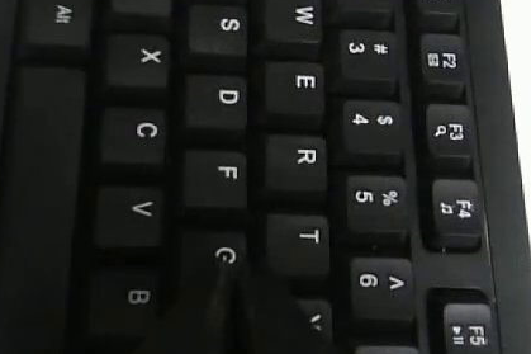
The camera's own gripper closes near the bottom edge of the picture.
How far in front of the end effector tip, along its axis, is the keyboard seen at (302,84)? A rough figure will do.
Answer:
49 mm
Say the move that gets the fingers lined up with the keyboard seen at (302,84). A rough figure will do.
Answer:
right by 18 mm, up by 38 mm
